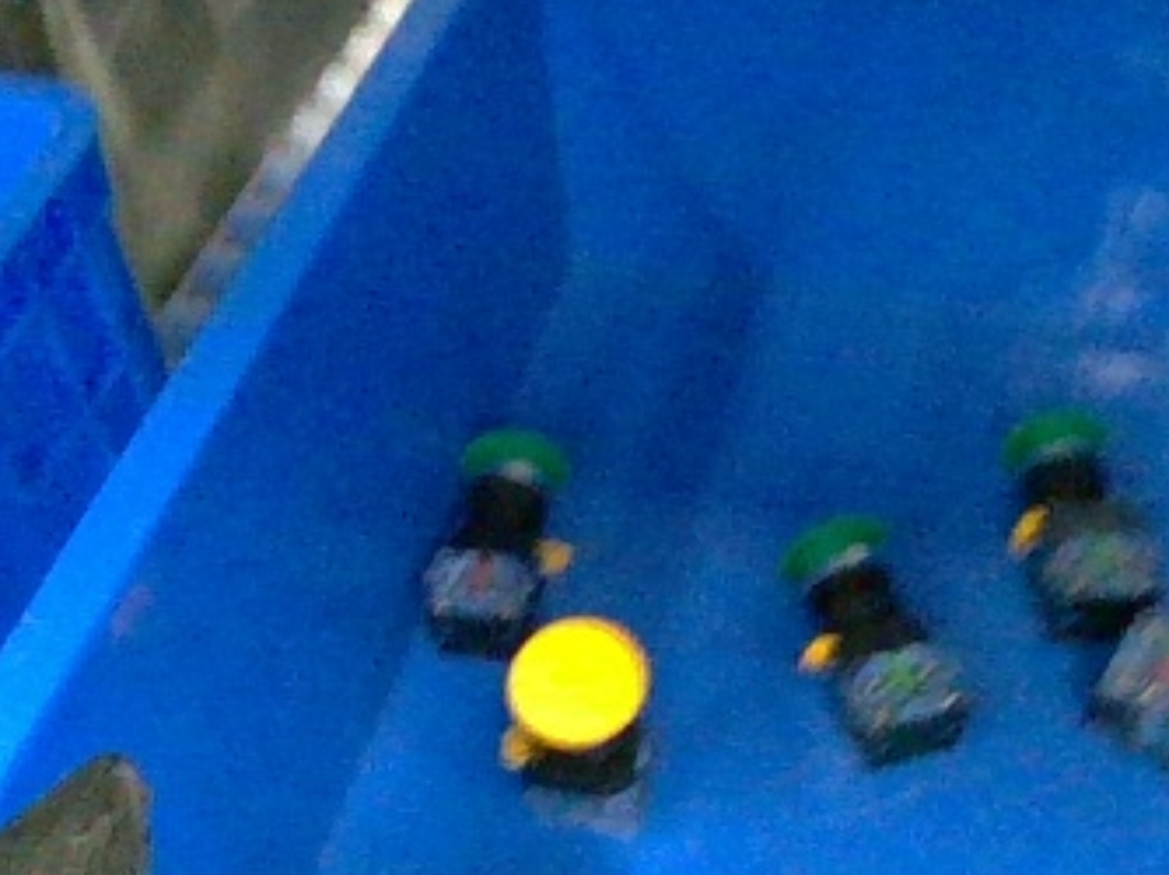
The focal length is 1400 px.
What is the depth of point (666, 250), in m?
0.59
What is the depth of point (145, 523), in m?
0.30
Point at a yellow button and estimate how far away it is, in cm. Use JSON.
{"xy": [582, 673], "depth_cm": 40.2}
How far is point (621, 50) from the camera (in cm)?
54.0
